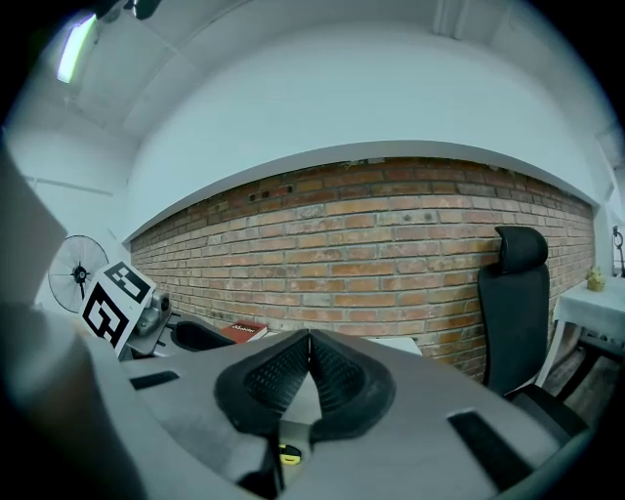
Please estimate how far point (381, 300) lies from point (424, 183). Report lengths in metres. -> 0.460m
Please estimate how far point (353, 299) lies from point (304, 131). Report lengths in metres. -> 0.609m
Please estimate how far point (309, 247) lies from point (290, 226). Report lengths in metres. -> 0.115m
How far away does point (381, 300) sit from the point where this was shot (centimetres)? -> 48.3cm
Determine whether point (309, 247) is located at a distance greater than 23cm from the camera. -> Yes
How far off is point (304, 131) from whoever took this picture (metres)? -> 0.414m
